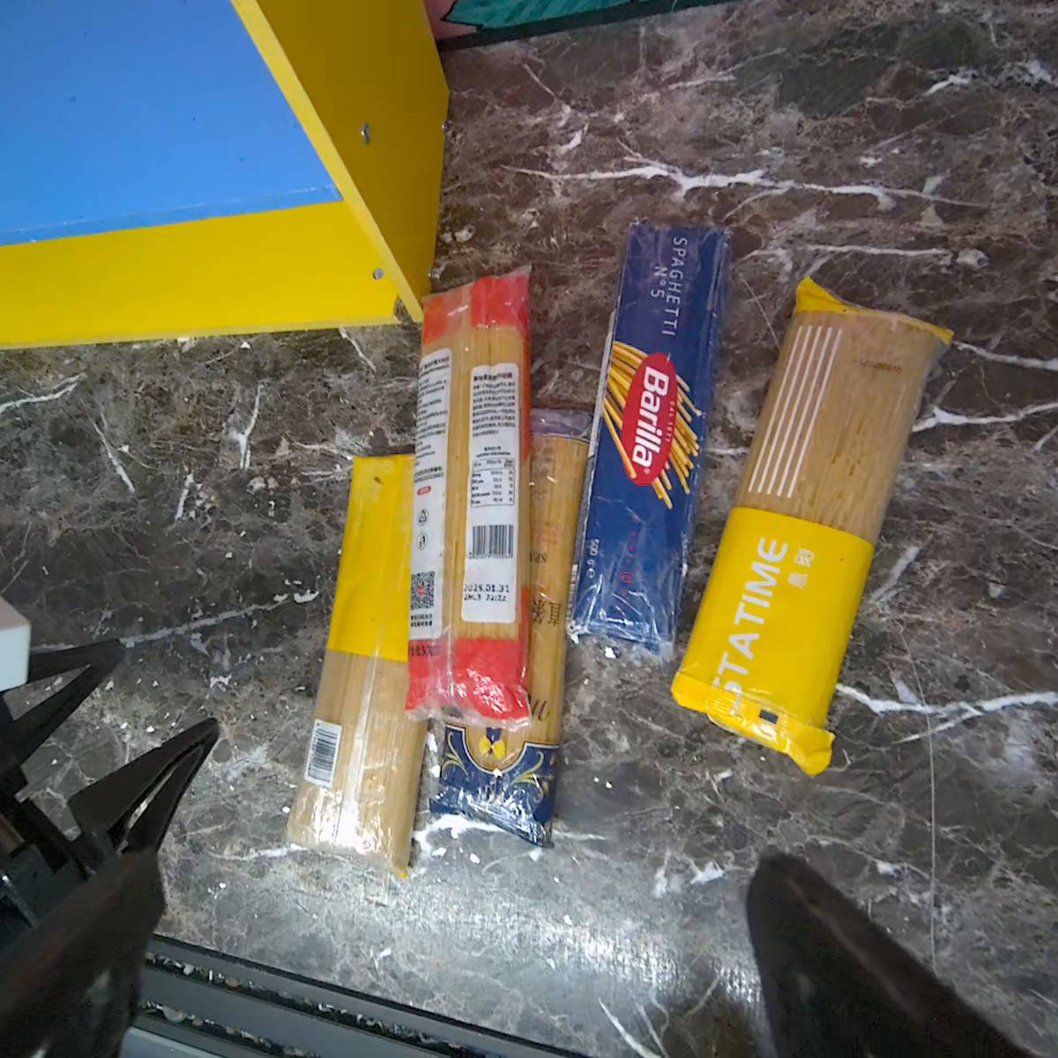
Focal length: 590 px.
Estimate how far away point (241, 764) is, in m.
0.455
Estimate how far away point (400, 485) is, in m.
0.431
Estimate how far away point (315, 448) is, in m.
0.487
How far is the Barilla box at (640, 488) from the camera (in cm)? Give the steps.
Physical size ≈ 26.2 cm
Endpoints: (618, 640), (680, 226)
Size in the image = √((680 - 618)² + (640 - 226)²) = 419 px
Depth = focal length × physical size / size in the image = 590 × 26.2 / 419 = 36.9 cm
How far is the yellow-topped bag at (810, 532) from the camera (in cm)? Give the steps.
Physical size ≈ 25.9 cm
Endpoints: (746, 736), (881, 311)
Size in the image = √((881 - 746)² + (736 - 311)²) = 446 px
Depth = focal length × physical size / size in the image = 590 × 25.9 / 446 = 34.3 cm
